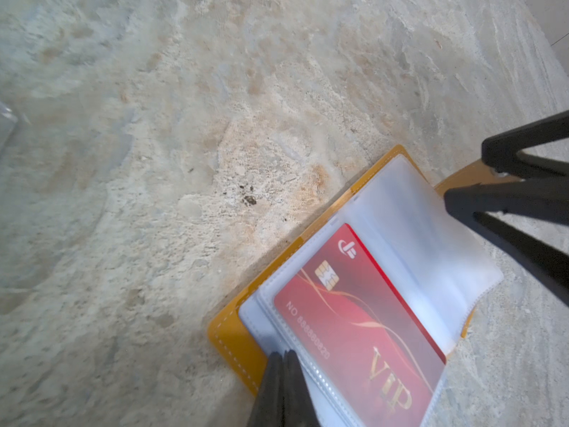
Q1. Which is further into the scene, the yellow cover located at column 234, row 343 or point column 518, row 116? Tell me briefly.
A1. That's point column 518, row 116.

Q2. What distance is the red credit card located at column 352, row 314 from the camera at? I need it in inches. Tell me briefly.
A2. Somewhere near 4.2in.

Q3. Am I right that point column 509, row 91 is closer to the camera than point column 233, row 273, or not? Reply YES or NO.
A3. NO

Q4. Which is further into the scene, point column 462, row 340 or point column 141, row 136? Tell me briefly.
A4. Point column 462, row 340, I'd say.

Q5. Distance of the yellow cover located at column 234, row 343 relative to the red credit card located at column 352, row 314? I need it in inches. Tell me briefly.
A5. Close to 2.1in.

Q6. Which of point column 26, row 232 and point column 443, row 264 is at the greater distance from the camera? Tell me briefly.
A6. Point column 443, row 264, it's more distant.

